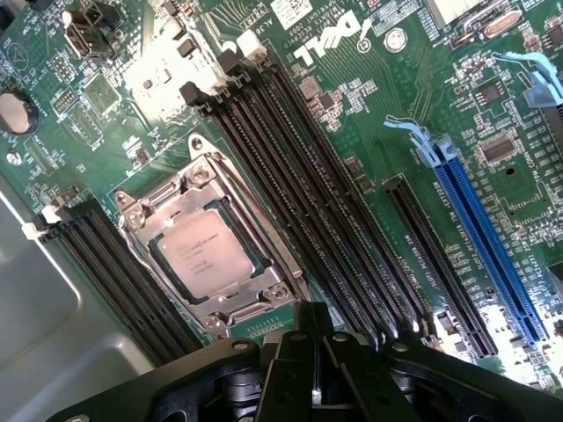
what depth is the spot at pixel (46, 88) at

It's about 17.1 cm away.

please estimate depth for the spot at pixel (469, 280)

15.0 cm, roughly.

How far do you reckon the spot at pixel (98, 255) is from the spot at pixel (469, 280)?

That's roughly 19.2 cm.

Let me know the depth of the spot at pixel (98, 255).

I'd estimate 19.5 cm.

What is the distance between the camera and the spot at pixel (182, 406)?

Around 8.5 cm.

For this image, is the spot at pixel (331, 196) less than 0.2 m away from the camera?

yes

